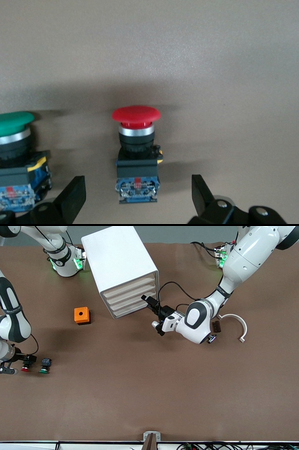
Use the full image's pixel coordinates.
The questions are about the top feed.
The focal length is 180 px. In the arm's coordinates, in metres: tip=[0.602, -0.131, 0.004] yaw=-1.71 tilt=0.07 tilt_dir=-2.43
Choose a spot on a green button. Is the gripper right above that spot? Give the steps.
Green button: at (14, 154)
Where the gripper would land: (138, 178)
Offset right in the picture ≈ -0.097 m
Offset up in the picture ≈ 0.032 m
Picture right, in the arm's axes = (cos(yaw), sin(yaw)) = (cos(-1.71), sin(-1.71)) = (-0.139, -0.990)
Picture up, in the arm's axes = (-sin(yaw), cos(yaw)) = (0.990, -0.139)
Move = offset right × picture right + offset up × picture up = -0.097 × (-0.139, -0.990) + 0.032 × (0.990, -0.139) = (0.045, 0.092) m
Goal = tip + move = (0.602, -0.131) + (0.045, 0.092) = (0.647, -0.039) m
Length of the move = √(0.045² + 0.092²) = 0.102 m
Lined up (within 0.02 m)? 0.102 ≥ 0.02, so no
